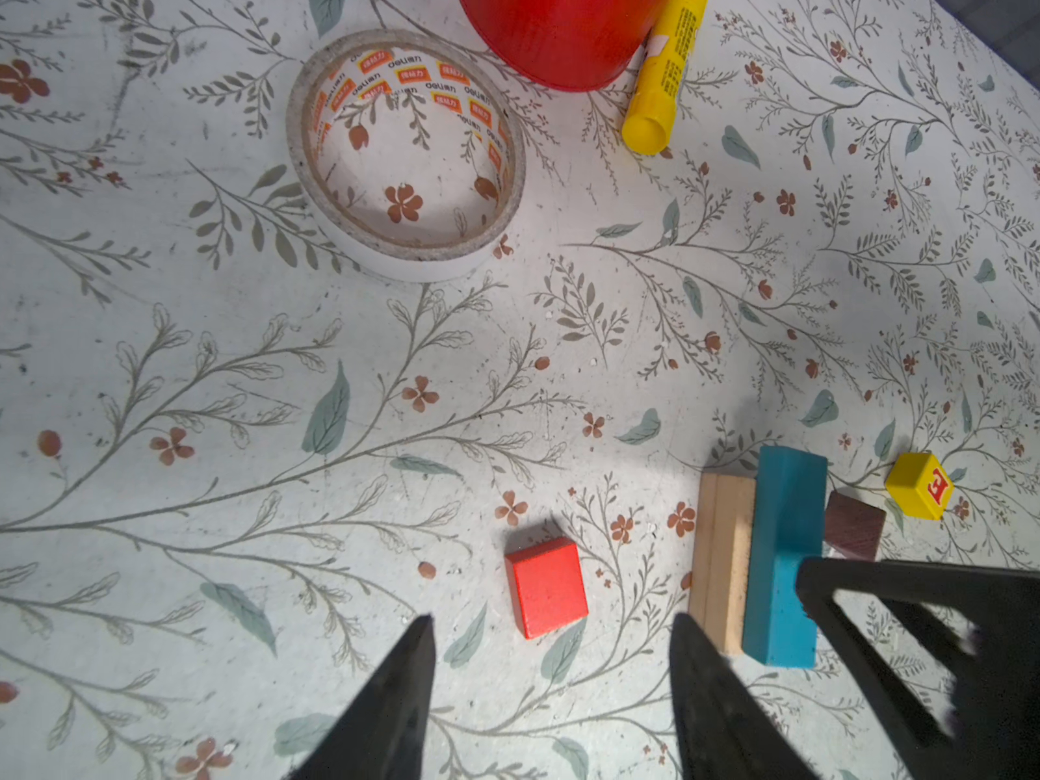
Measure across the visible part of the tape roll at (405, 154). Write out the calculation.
Real size ≈ 9.0 cm
Edge pixels: (307, 198), (509, 109)
Apparent size = √((509 - 307)² + (198 - 109)²) = 221 px
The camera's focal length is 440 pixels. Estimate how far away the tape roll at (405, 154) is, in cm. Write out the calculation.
Depth = focal length · real size / apparent size = 440 · 9.0 / 221 = 17.9 cm
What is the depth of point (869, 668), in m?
0.14
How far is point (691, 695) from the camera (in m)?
0.08
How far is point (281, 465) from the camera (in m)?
0.17
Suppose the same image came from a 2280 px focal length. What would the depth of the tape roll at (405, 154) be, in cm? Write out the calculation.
Depth = focal length · real size / apparent size = 2280 · 9.0 / 221 = 92.9 cm
